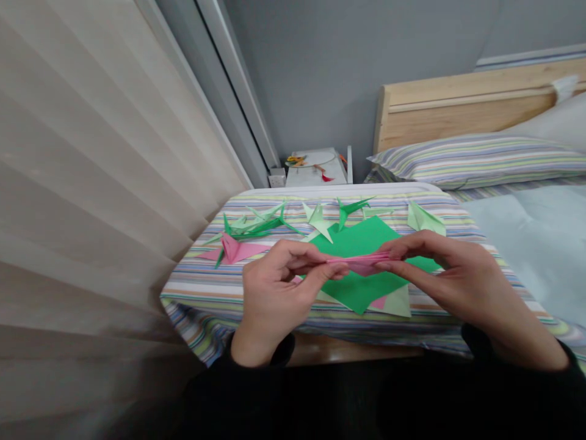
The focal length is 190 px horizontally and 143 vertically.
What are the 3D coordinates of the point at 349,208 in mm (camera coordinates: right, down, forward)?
(108, -29, 359)

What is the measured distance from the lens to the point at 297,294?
16.6 centimetres

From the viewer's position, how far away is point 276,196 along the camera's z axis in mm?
464

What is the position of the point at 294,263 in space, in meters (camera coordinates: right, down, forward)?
(0.002, 0.058, 0.194)

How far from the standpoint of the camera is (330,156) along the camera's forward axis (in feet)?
3.035

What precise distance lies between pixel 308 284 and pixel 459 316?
0.127 m

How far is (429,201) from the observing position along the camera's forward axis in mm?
357

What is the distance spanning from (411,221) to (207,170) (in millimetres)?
468

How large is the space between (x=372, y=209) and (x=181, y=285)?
1.164 feet

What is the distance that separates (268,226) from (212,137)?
1.278 feet

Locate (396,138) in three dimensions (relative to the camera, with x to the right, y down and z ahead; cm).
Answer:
(51.4, -53.7, 91.8)

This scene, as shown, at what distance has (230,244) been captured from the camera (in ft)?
1.069

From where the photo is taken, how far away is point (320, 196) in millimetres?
438

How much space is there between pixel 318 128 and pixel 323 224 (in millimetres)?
1009

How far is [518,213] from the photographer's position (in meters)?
0.392

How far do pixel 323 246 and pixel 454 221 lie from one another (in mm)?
233

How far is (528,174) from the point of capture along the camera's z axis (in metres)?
0.580

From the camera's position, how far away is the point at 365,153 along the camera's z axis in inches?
46.63
